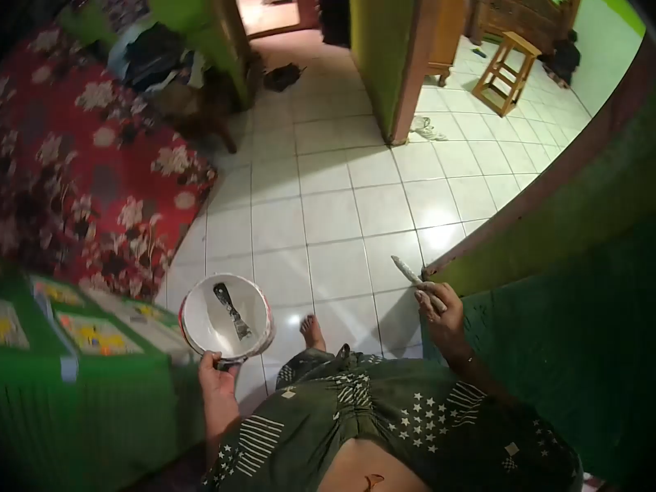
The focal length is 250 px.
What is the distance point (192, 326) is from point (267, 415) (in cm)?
31.7

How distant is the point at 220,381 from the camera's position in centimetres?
38.1

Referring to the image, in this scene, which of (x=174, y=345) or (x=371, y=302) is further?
(x=371, y=302)

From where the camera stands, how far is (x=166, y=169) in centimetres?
107.3

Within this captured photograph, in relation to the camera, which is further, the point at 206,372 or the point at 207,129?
the point at 207,129

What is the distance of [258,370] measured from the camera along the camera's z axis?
1088 mm

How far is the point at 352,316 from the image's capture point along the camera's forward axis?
1.158 metres

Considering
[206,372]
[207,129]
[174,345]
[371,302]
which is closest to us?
[206,372]

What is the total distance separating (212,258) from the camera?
51.05 inches

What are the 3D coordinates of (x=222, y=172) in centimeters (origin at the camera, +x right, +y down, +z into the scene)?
(-65.9, -45.3, 142.8)

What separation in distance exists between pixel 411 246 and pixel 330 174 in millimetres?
604

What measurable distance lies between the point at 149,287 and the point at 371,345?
1206mm

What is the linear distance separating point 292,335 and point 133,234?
3.140ft

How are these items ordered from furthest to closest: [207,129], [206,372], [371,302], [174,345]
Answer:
1. [207,129]
2. [371,302]
3. [174,345]
4. [206,372]

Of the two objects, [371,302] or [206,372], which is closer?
[206,372]

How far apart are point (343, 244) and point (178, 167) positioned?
98.3cm

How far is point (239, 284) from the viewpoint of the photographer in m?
0.629

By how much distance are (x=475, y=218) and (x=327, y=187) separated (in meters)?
0.871

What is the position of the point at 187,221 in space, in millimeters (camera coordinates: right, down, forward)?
(-797, -137, 1269)

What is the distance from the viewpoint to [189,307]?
449 mm

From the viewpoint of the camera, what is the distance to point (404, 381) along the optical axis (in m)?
0.243

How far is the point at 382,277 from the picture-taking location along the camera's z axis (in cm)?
122.5

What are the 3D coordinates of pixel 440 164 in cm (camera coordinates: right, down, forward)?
(68.9, -49.3, 137.0)
